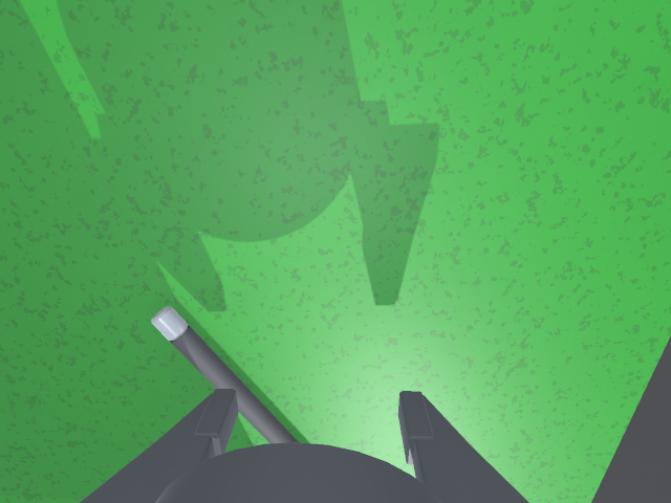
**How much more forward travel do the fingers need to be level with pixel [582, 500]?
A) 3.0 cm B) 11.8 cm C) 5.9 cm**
A) 3.0 cm

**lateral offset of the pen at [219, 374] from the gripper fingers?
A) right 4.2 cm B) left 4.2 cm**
B) left 4.2 cm

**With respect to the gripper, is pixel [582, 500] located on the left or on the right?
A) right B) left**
A) right

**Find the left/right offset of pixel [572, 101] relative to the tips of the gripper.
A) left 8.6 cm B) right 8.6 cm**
B) right 8.6 cm

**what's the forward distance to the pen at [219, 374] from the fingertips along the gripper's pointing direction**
1.7 cm.

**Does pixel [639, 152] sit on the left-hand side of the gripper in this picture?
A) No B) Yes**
A) No

